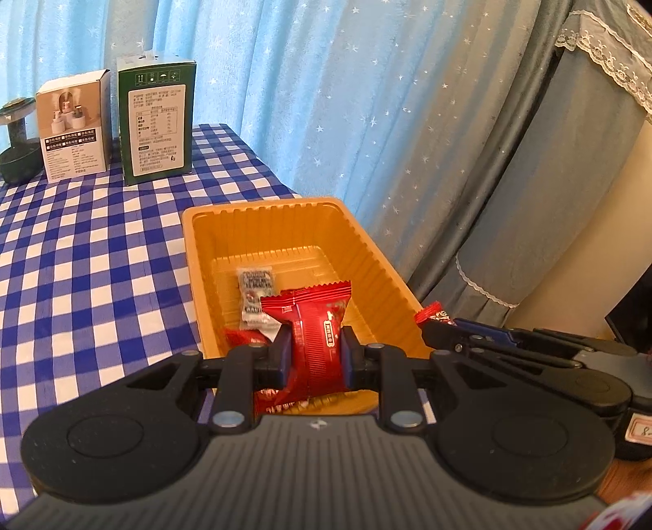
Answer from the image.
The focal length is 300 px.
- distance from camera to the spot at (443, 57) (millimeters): 768
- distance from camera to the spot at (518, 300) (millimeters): 1051
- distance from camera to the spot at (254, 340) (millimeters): 273
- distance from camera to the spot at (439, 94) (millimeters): 875
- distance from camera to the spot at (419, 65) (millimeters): 767
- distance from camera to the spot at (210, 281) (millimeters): 315
